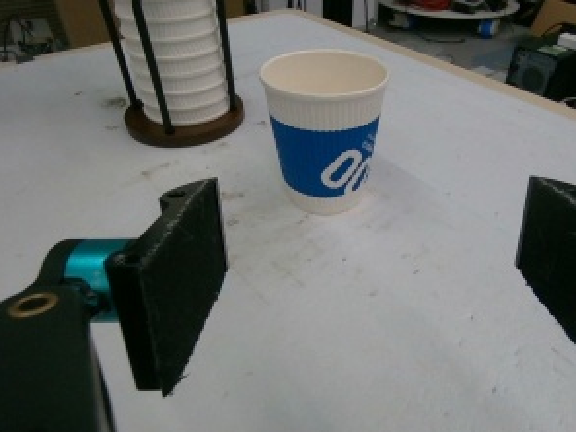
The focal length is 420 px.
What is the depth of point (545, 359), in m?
0.21
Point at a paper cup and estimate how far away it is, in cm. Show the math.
Pixel: (325, 84)
Endpoints: (318, 51), (353, 204)
Size in the image = sqrt((353 - 318)^2 + (204 - 51)^2) = 157 px
Real size ≈ 10.8 cm
Distance = focal length * real size / size in the image = 420 * 10.8 / 157 = 28.9 cm
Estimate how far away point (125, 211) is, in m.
0.30
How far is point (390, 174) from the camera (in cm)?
34.0
